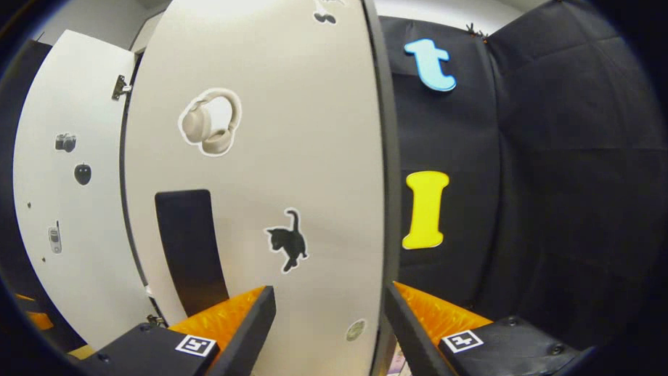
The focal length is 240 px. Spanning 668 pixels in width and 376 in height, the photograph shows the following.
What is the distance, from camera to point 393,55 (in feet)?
2.31

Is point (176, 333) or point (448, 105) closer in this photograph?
point (176, 333)

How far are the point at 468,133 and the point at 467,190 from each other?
0.24 metres

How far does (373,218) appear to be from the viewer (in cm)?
26.6

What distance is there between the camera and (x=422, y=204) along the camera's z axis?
723 mm

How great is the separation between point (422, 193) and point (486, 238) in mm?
381

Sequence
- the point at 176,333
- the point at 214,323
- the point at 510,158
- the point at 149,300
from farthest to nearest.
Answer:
the point at 510,158 → the point at 149,300 → the point at 214,323 → the point at 176,333

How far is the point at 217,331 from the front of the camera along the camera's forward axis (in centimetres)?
7.6

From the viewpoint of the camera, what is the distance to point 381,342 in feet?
0.95

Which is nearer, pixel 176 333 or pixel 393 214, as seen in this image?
pixel 176 333

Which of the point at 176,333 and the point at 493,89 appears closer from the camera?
the point at 176,333

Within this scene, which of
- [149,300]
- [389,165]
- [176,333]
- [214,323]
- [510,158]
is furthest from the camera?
[510,158]

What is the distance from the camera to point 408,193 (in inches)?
28.22

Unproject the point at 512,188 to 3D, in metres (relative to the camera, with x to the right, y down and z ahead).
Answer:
(0.672, 0.007, 0.676)

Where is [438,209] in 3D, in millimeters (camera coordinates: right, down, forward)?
(355, 85, 730)

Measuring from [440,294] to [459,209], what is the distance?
1.315 ft

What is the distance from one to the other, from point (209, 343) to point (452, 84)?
961 mm

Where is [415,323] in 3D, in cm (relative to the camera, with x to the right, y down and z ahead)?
(3.9, 7.2, 8.6)

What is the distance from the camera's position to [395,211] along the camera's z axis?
0.27 meters

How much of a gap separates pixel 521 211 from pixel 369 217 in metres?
0.74

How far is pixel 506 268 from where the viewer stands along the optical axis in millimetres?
663

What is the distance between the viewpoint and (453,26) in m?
0.72

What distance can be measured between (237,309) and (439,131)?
0.80 meters
